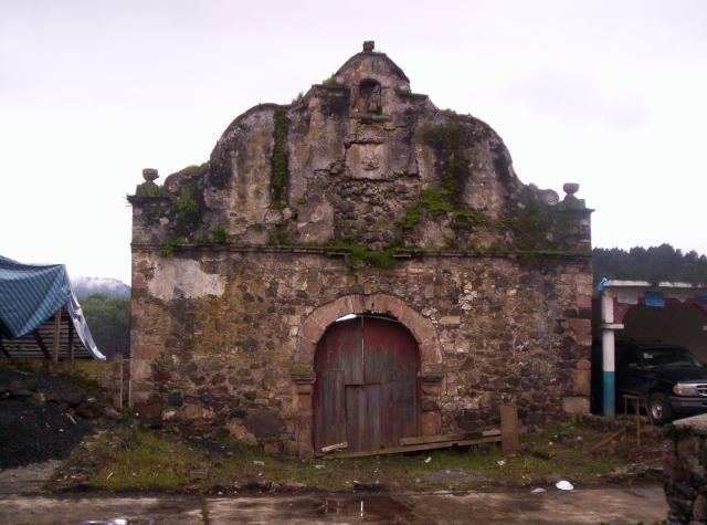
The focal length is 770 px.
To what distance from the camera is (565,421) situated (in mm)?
13008

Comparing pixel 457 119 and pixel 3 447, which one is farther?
pixel 457 119

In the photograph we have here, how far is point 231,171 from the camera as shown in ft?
41.7

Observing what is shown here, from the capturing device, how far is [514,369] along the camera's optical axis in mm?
12938

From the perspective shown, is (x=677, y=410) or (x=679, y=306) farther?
(x=679, y=306)

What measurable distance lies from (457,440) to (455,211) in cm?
376

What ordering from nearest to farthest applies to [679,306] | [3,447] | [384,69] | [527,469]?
[3,447]
[527,469]
[384,69]
[679,306]

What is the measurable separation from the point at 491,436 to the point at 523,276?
2.72 meters

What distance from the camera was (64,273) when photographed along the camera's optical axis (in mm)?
14328

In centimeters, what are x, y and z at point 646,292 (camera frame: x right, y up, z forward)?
(541, -55, 1427)

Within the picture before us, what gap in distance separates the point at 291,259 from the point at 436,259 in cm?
242

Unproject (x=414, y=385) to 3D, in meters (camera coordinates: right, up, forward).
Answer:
(1.02, -2.03, 12.83)

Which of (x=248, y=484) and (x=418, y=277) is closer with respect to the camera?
(x=248, y=484)

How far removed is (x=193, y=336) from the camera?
40.3 ft

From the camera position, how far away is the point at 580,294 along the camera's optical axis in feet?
43.3

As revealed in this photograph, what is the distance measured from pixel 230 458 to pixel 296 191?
4353mm

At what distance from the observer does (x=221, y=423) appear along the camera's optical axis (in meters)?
12.2

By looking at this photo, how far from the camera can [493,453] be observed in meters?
12.2

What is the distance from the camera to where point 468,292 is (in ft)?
42.4

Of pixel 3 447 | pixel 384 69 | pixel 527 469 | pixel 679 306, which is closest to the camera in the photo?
pixel 3 447

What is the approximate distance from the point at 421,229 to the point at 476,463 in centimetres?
388

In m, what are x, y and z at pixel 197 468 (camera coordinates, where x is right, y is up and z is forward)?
(-2.06, -2.71, 10.20)

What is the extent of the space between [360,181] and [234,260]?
97.3 inches
